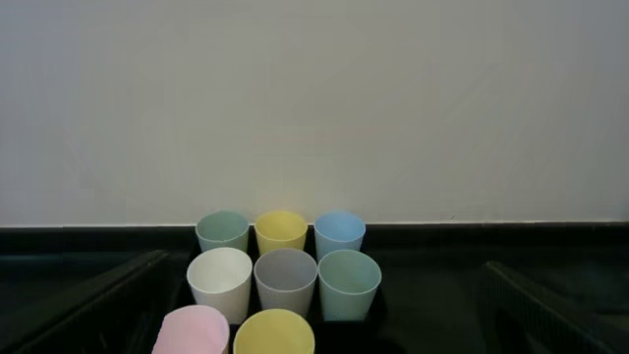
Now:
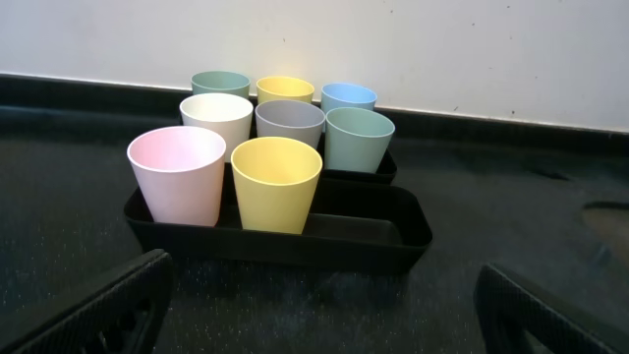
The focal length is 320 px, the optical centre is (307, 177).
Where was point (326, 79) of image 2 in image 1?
[320, 206]
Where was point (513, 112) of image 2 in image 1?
[497, 215]
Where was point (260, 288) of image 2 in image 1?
out of view
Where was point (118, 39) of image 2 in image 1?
[130, 194]
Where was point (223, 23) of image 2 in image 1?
[222, 173]
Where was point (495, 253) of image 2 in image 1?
out of view
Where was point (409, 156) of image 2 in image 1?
[402, 271]
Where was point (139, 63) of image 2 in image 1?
[148, 210]
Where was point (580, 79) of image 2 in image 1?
[553, 182]
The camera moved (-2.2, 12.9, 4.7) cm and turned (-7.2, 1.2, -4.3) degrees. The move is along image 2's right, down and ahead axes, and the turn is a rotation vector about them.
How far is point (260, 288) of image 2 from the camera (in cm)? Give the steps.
Match in image 1: out of view, so can't triangulate
Depth: about 25.5 cm
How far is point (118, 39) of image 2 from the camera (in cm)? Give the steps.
Match in image 1: (130, 194)
Lens distortion: small
With the camera's turn undone = (130, 194) rotated by (7.2, -1.2, 4.3) degrees = (121, 140)
Parallax in y = 140 - 39 = 101 px
Pixels from centre = 140 - 177 = -37 px
Depth = (focal length * move down - pixels from centre * move ahead) / parallax = (320 * 12.9 - (-37) * 4.7) / 101 = (4128 - (-173.9)) / 101 = 4301.9 / 101 = 42.6 cm
